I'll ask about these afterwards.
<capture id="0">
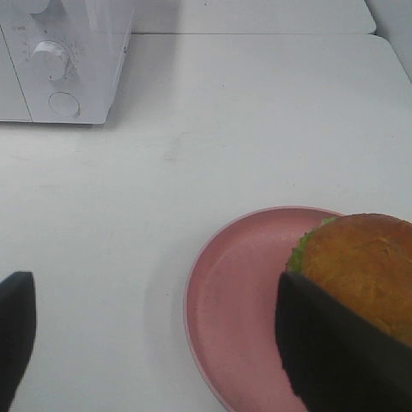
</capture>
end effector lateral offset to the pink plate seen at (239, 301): Right 0.076 m
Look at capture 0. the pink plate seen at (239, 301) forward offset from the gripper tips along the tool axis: 0.213 m
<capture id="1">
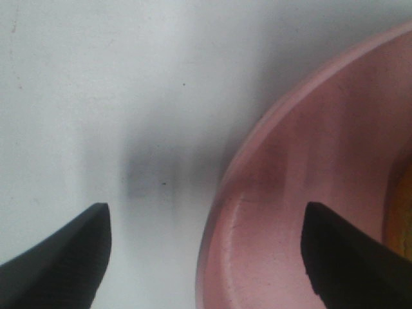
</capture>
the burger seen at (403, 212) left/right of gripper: Right
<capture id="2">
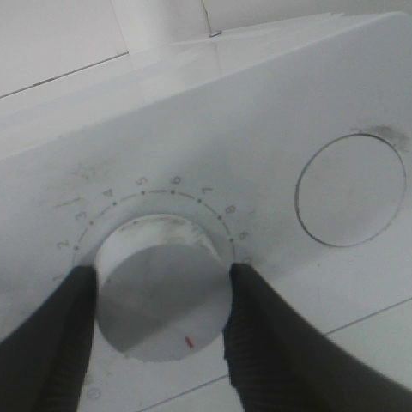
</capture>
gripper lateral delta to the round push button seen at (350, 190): Right 0.059 m
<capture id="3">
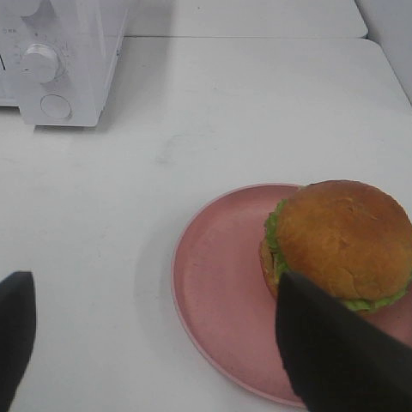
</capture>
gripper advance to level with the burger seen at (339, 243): 0.168 m
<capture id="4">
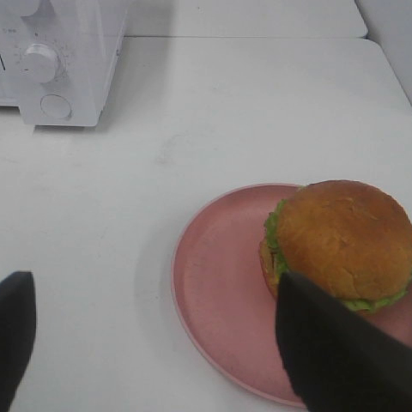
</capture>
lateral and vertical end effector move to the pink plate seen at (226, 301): Right 0.065 m / down 0.153 m
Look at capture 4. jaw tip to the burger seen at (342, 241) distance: 0.226 m
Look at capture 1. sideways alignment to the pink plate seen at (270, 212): Right 0.029 m
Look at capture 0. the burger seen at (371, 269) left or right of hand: Right
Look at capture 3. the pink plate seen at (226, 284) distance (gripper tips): 0.278 m
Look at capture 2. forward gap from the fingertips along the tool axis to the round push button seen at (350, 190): 0.020 m
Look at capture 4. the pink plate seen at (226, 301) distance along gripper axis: 0.213 m
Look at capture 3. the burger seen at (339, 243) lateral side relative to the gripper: Right
